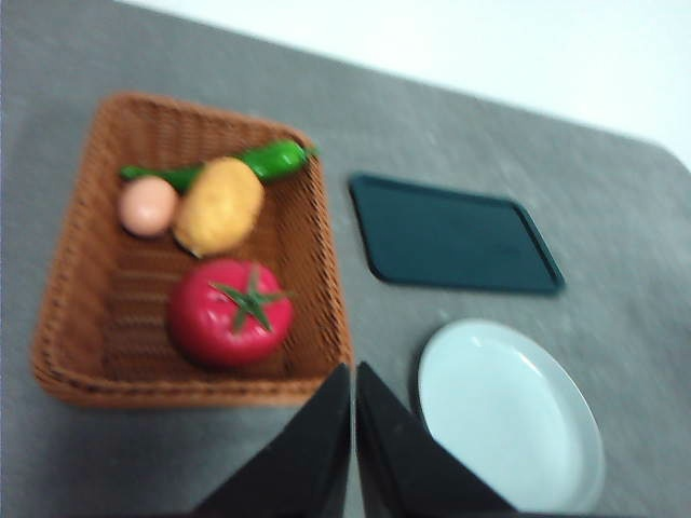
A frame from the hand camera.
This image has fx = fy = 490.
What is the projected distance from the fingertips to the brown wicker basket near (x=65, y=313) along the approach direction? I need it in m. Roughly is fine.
0.16 m.

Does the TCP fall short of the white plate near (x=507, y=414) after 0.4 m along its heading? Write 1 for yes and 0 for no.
0

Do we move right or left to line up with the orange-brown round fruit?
Left.

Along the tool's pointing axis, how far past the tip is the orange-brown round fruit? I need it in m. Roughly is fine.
0.27 m.

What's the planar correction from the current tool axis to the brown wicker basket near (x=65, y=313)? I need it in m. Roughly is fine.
Left by 0.17 m, then down by 0.06 m.

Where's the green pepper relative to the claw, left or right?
Left.

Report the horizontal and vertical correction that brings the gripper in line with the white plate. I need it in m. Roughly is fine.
Right by 0.14 m, then down by 0.22 m.

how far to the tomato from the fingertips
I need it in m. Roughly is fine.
0.22 m.

